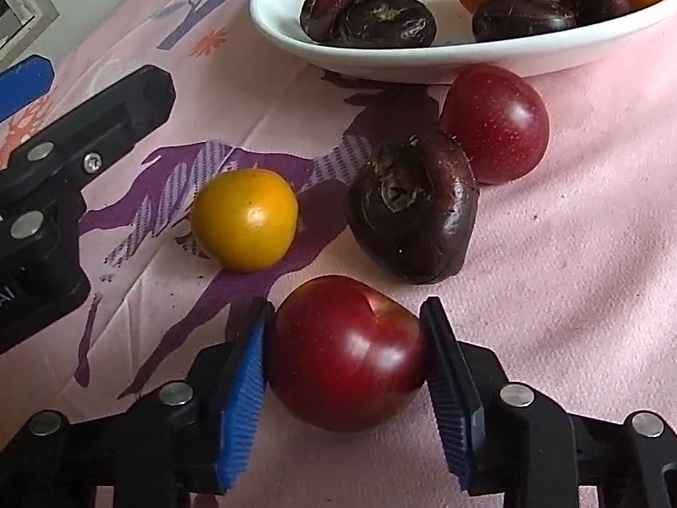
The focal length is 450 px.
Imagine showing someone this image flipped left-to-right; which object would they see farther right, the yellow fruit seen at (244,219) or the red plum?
The yellow fruit.
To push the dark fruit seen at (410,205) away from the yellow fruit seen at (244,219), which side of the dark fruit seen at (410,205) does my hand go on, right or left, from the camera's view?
Left.
